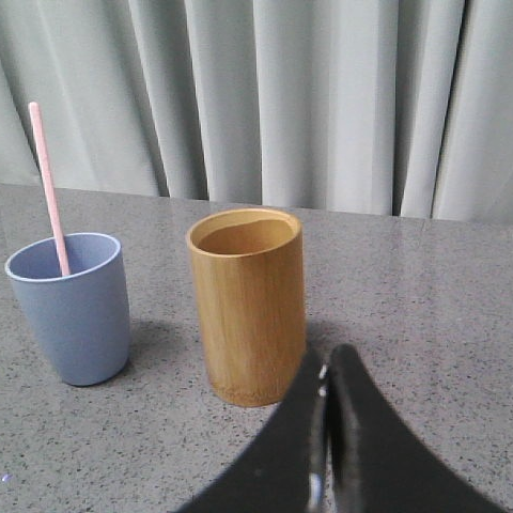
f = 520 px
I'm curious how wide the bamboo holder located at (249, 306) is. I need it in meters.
0.076 m

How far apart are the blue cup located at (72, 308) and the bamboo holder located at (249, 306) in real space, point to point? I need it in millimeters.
129 mm

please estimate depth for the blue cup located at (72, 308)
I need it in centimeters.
37.2 cm

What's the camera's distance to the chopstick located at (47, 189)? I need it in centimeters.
41.5 cm

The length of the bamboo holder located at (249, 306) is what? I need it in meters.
0.149 m

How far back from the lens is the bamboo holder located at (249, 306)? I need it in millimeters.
350 mm

